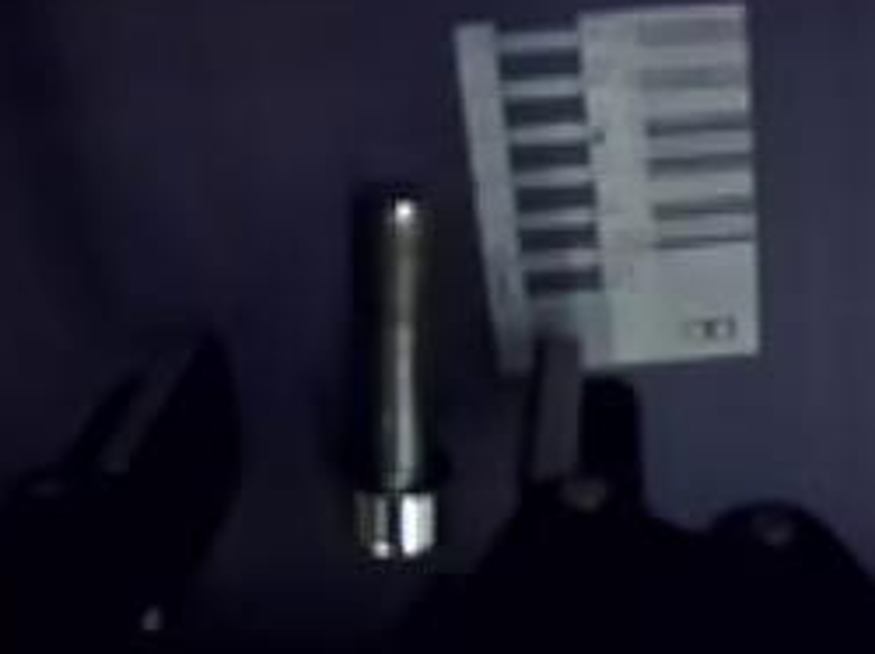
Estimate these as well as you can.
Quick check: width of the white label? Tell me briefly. roughly 35 millimeters
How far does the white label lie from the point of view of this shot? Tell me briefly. Roughly 167 millimeters from the viewpoint.
